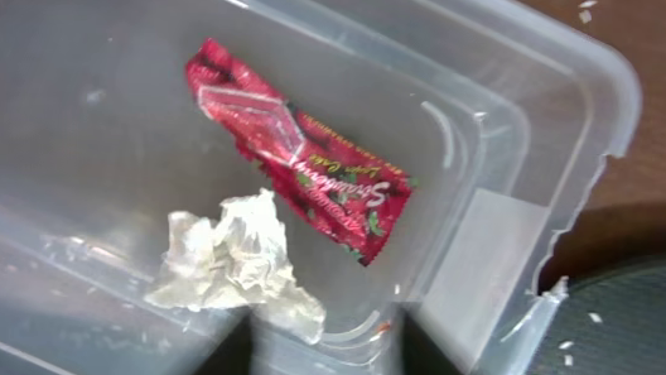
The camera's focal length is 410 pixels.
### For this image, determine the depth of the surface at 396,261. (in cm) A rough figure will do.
Roughly 24 centimeters

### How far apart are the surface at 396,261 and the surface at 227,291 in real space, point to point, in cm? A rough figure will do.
Roughly 10 centimeters

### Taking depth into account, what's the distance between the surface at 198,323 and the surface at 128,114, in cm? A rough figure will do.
Roughly 13 centimeters

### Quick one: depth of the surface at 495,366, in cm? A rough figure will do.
Roughly 23 centimeters

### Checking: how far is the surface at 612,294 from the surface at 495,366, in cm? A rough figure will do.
Roughly 8 centimeters

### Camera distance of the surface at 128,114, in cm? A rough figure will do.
Roughly 23 centimeters

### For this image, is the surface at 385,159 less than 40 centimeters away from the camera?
Yes

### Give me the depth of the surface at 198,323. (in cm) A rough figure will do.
Roughly 24 centimeters

